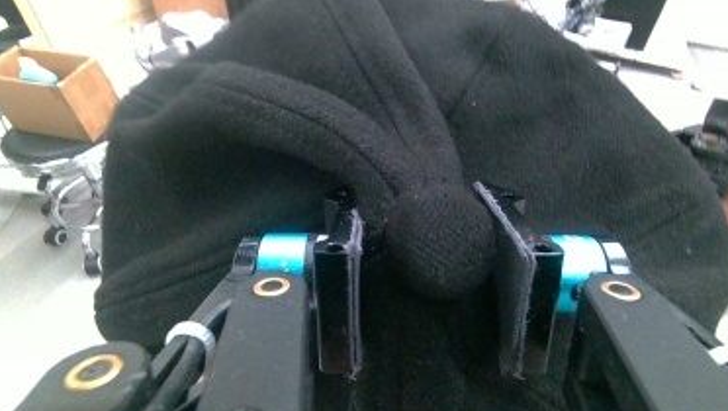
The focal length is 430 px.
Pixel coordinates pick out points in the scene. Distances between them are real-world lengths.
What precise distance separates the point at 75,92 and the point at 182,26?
126.4 centimetres

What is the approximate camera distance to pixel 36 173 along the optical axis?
116.2cm

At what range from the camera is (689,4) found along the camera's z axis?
3148 millimetres

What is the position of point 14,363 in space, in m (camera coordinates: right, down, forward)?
(-0.928, 0.419, 1.164)

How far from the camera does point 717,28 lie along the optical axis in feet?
10.244

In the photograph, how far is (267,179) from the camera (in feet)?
0.409

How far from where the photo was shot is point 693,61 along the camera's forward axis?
2.471 m

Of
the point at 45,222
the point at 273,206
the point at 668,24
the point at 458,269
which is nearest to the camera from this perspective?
the point at 458,269

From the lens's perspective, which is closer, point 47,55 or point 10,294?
point 47,55

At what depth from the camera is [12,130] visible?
1.222 meters

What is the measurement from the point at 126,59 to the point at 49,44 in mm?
361

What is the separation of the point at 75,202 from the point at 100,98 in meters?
0.500

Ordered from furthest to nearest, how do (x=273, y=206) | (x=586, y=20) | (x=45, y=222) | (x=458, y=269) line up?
1. (x=586, y=20)
2. (x=45, y=222)
3. (x=273, y=206)
4. (x=458, y=269)

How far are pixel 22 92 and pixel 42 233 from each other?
60.2 cm

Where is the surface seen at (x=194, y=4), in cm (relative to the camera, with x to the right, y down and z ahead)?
(-102.3, -121.5, 257.9)

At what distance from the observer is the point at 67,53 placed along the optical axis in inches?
45.07

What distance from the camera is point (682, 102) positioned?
2.197 metres

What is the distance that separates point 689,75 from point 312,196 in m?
3.060

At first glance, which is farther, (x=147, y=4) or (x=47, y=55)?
(x=147, y=4)

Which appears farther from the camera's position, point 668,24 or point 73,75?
point 668,24

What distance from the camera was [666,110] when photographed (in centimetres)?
213.6

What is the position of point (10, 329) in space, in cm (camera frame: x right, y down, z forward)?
(-99.5, 35.0, 123.2)

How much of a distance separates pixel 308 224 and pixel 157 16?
3081 mm
